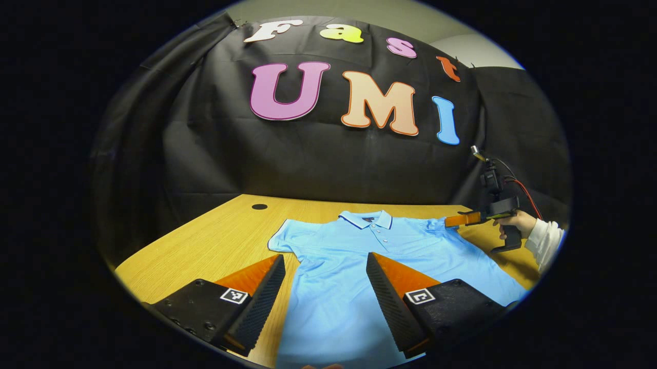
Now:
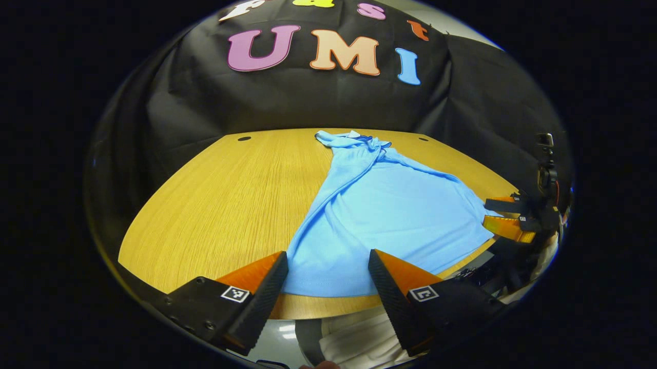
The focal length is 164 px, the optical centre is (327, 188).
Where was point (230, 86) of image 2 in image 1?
[251, 136]
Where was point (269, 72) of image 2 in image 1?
[295, 125]
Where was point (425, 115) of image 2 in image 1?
[462, 181]
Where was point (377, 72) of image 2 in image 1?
[415, 130]
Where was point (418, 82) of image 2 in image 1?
[457, 141]
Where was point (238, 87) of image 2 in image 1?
[260, 139]
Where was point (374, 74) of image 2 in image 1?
[412, 134]
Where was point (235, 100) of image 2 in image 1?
[254, 155]
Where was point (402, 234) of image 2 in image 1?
out of view
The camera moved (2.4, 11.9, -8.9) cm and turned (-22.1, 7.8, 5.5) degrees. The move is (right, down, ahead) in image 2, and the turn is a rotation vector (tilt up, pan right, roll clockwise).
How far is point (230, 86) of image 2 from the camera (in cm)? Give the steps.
In image 1: (251, 136)
Lens distortion: too large to triangulate
Depth ≈ 47.5 cm
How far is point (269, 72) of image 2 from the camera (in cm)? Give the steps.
In image 1: (295, 125)
Lens distortion: too large to triangulate
Depth ≈ 48.8 cm
